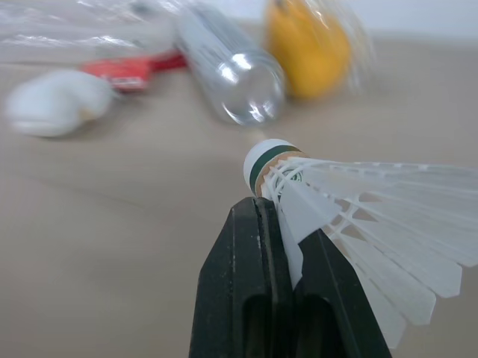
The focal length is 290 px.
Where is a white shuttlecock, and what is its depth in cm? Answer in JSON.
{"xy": [48, 106], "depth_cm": 20.6}
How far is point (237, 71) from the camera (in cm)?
20.9
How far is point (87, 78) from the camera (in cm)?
22.8
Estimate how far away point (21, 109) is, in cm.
19.8
